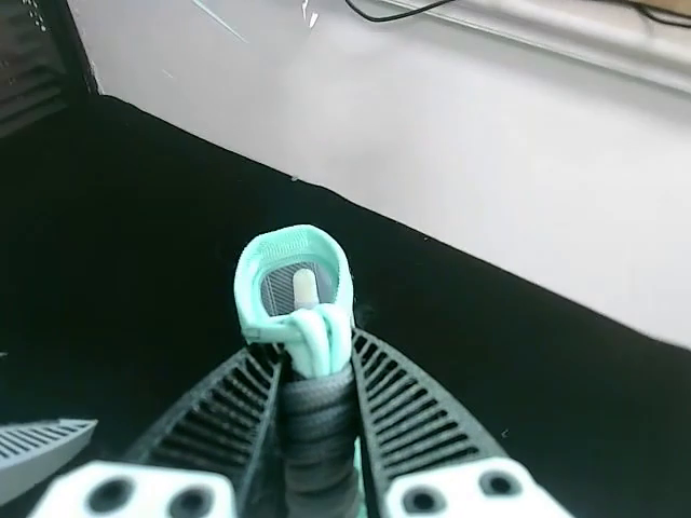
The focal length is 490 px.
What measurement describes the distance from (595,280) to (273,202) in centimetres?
38.5

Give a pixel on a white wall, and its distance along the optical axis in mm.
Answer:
(486, 139), 499 mm

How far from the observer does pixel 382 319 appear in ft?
1.638

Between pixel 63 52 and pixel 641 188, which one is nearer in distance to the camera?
pixel 641 188

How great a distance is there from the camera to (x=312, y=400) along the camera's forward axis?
0.344 feet

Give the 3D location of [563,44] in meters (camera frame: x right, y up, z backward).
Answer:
(0.166, 0.174, -0.396)

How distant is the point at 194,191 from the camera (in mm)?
612

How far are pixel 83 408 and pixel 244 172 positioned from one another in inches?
13.66

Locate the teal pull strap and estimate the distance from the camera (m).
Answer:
[313, 334], 0.108 m

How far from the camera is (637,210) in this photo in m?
0.469

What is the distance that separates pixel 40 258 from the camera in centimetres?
51.8

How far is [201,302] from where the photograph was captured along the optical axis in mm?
496

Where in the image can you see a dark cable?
(433, 8)

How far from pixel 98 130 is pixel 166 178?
15.4 cm

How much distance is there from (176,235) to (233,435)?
0.507m

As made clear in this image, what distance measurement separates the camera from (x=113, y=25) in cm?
66.9

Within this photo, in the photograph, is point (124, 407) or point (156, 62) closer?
point (124, 407)

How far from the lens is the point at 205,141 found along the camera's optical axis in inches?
27.07

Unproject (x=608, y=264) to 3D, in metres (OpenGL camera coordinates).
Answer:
(0.265, -0.006, -0.519)
